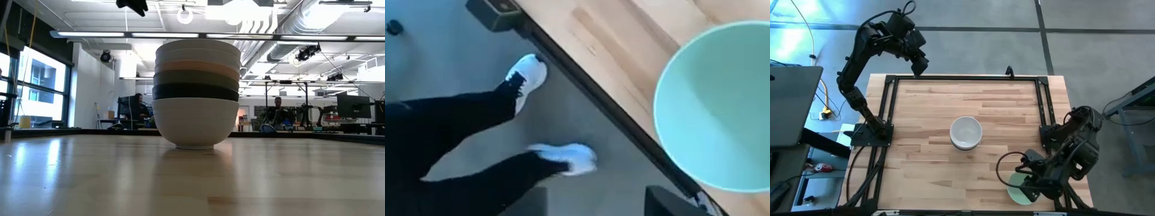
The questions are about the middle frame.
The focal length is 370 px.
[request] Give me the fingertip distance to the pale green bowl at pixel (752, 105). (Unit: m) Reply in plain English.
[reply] Measured at the fingertips, my distance to the pale green bowl at pixel (752, 105) is 0.319 meters.
